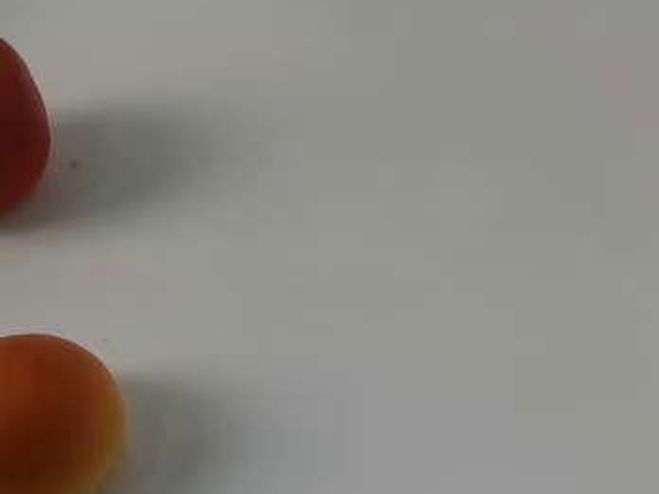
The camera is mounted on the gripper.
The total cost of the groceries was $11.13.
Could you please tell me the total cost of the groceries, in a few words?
It was $11.13.

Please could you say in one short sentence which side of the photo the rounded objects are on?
They are on the left side of the photo.

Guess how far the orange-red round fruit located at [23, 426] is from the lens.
39.6 centimetres.

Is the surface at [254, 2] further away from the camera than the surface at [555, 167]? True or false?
True.

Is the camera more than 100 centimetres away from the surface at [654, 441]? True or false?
False.

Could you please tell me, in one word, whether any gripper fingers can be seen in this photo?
No

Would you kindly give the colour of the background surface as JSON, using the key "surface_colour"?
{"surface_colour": "light grey"}

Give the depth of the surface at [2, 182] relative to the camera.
51.0 centimetres.

